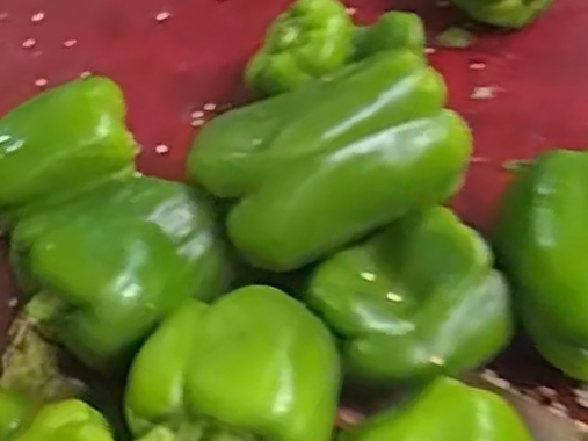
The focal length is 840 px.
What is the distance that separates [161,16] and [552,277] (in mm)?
319

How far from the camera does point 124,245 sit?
350 millimetres

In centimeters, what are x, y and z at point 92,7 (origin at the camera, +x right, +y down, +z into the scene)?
(-13.8, -14.5, 56.6)

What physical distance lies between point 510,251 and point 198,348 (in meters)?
0.144

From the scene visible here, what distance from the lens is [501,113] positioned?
523mm

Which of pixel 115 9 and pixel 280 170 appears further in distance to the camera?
pixel 115 9

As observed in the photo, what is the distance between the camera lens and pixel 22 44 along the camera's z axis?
542 millimetres

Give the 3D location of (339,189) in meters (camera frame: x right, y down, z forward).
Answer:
(0.020, -0.014, 0.371)

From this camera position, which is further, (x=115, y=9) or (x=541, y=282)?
(x=115, y=9)

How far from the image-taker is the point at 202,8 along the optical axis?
1.823 ft

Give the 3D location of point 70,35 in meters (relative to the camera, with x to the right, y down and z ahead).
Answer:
(-0.146, -0.121, 0.542)

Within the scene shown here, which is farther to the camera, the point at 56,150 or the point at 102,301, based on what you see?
the point at 56,150

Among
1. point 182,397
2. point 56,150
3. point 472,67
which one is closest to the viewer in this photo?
point 182,397

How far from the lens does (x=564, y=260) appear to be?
35.2cm

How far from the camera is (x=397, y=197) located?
1.261 feet

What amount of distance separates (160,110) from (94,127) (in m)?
0.102

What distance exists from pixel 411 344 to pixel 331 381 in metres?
0.049

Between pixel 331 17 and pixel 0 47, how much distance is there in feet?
0.733

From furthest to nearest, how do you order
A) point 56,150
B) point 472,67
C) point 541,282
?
point 472,67 > point 56,150 > point 541,282

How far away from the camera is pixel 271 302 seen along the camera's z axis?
0.336 meters

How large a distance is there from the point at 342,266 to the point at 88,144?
0.135 meters

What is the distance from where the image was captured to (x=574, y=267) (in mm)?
349

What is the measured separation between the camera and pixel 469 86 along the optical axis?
517mm
